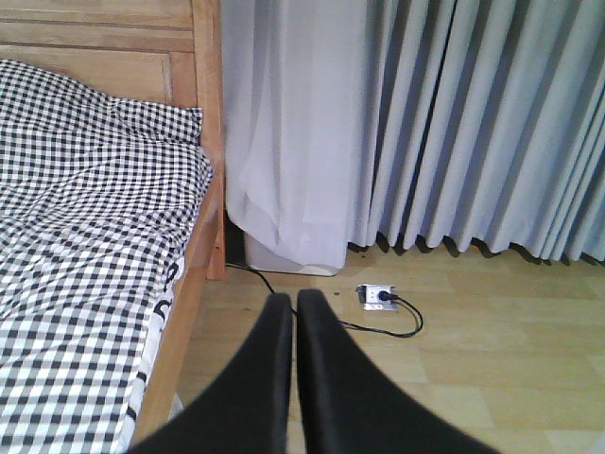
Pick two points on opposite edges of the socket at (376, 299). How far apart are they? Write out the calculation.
Real size ≈ 8.0 cm
Edge pixels: (376, 285), (376, 309)
Size in the image = 309 − 285 = 24 px
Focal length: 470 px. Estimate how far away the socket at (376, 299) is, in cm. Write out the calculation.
Distance from the camera = focal length × real size / size in the image = 470 × 8.0 / 24 = 156.7 cm
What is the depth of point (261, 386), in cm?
7.6
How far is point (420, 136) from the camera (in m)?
1.54
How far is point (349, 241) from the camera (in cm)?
175.8
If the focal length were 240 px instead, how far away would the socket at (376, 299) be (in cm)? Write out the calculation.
Distance from the camera = focal length × real size / size in the image = 240 × 8.0 / 24 = 80.0 cm
